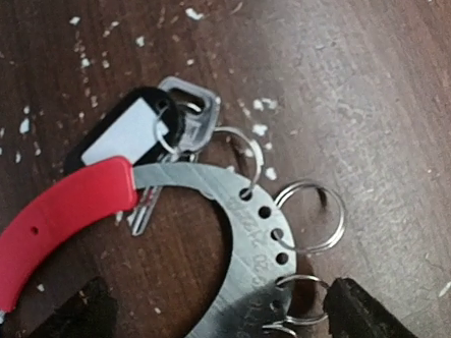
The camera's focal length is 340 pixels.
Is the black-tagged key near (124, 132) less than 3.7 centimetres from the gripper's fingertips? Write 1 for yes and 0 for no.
0
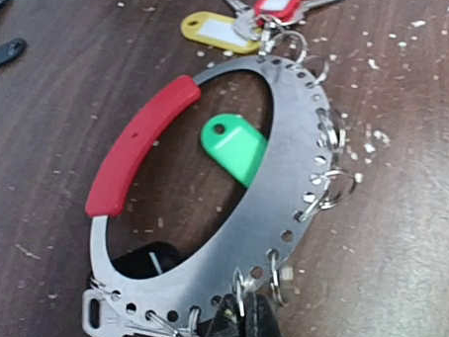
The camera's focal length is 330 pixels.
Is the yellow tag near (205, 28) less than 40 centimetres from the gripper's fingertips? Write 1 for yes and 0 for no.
1
